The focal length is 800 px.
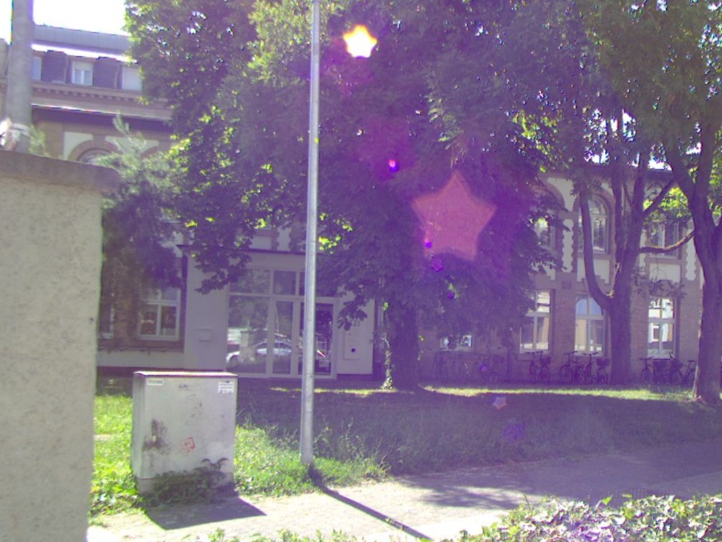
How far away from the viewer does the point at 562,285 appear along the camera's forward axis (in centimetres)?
2781

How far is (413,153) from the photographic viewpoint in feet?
37.3

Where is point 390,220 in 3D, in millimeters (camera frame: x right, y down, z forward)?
(564, -872, 14596)

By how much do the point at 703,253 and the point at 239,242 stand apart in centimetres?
1229

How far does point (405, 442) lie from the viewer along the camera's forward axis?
846cm

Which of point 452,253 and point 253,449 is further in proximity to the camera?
point 452,253

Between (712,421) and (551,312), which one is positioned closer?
(712,421)

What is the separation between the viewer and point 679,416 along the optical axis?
1298cm

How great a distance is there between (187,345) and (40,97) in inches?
852

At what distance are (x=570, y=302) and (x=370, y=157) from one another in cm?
1729

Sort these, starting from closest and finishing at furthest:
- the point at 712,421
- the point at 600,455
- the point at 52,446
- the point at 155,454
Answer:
1. the point at 155,454
2. the point at 52,446
3. the point at 600,455
4. the point at 712,421

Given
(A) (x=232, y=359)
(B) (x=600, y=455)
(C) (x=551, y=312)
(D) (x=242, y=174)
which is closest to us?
(B) (x=600, y=455)

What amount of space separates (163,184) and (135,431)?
12844 mm

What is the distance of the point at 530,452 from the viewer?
29.5ft

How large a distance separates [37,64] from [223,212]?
16.1 meters

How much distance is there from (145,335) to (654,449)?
1970cm

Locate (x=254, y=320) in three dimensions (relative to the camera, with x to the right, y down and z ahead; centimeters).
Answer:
(-337, 156, 2628)

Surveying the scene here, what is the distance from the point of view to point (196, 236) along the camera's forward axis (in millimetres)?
19128

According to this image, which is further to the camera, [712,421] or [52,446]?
[712,421]

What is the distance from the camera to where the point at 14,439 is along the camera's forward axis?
29.0 feet

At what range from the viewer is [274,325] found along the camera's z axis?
2645 centimetres

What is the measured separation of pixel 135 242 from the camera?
18762 mm

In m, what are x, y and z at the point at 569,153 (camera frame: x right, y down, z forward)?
(2.07, -1.12, 7.77)
